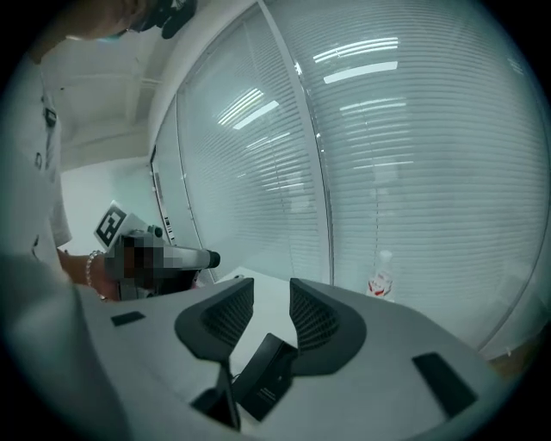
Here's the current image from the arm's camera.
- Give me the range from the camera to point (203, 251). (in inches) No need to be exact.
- Point (203, 251) sits about 5in away.
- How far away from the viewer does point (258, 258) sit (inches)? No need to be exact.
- It's 27in away.
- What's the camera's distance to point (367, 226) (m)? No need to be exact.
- Around 0.37m.
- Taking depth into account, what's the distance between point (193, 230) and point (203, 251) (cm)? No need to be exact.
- About 118cm, straight-line.
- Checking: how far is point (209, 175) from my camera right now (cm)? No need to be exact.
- Around 74cm.
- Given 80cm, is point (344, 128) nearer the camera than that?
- yes
